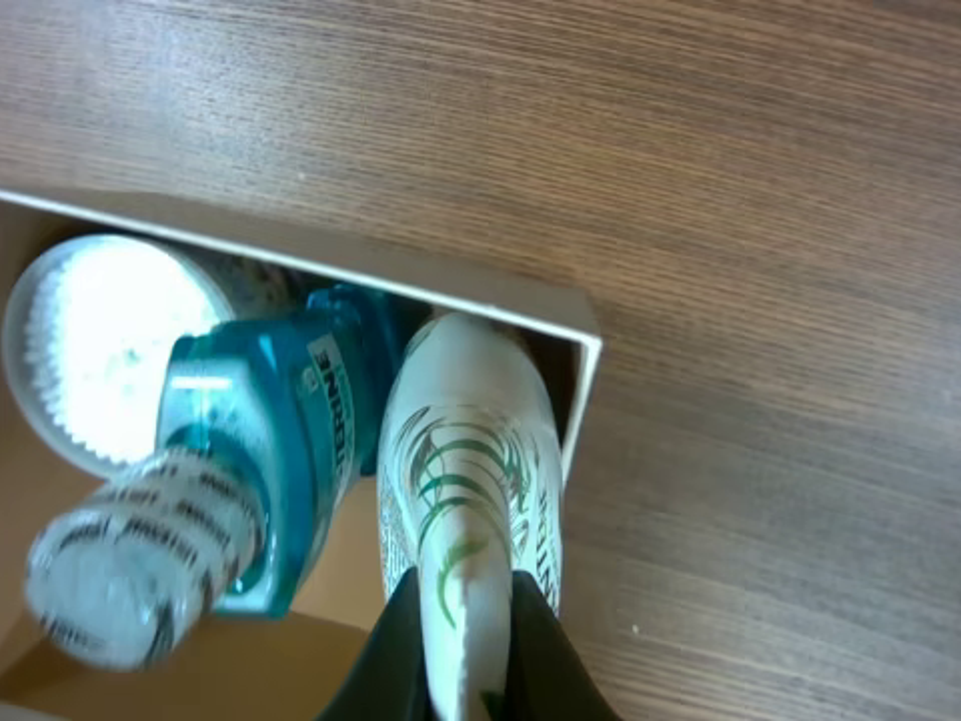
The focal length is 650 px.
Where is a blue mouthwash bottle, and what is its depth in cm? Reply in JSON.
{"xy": [193, 539], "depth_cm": 11.9}
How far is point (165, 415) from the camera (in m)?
0.147
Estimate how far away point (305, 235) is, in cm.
24.9
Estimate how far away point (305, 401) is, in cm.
15.9
